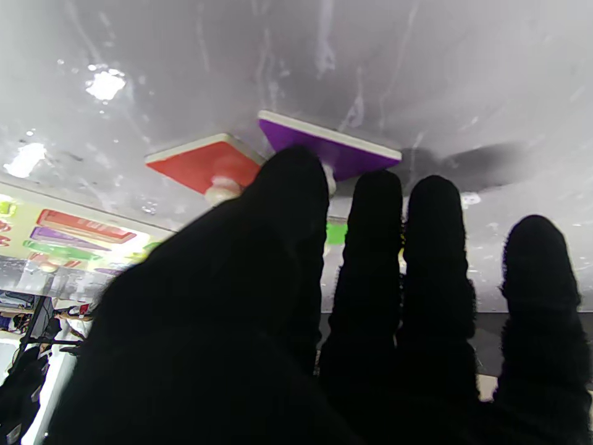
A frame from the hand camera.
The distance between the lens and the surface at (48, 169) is 6.0 in.
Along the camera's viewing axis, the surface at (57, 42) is 3.3 in out.
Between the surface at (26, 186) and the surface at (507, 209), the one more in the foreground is the surface at (507, 209).
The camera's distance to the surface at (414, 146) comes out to 3.9 in.
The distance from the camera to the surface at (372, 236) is 4.4 in.
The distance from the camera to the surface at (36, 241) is 10.8 in.
